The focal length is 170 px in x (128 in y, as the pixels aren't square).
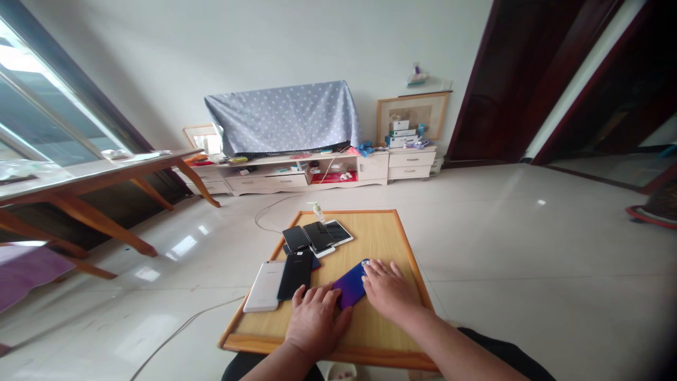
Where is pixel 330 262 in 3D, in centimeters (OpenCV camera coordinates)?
(-2.8, 26.3, 49.5)

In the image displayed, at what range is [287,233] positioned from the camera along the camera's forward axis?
24.83 inches

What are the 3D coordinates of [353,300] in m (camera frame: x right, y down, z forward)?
(0.030, 0.319, 0.388)

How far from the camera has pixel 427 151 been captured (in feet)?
5.538

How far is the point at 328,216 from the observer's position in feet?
2.399

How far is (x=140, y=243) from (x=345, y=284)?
2000 millimetres

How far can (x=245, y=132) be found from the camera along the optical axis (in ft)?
5.825

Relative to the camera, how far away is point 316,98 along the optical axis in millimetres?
1531

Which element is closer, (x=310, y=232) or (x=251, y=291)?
(x=251, y=291)

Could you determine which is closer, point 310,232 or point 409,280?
point 409,280

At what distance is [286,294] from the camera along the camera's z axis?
1.359ft

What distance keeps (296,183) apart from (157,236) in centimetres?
137.3

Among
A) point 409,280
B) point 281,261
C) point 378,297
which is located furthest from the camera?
point 281,261

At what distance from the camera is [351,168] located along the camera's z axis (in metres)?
2.180

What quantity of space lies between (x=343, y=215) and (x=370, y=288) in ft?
1.268

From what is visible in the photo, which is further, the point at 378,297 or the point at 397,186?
the point at 397,186

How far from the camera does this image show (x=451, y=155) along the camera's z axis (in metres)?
2.202

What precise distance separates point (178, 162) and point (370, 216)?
1.771 m

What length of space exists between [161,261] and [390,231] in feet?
6.103

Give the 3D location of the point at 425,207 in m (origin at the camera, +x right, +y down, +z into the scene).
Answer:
(0.816, 0.158, 1.613)

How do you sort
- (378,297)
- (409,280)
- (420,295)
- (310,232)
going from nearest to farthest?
(378,297) → (420,295) → (409,280) → (310,232)

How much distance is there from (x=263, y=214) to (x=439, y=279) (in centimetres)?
150.3

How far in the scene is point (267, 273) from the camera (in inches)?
18.70
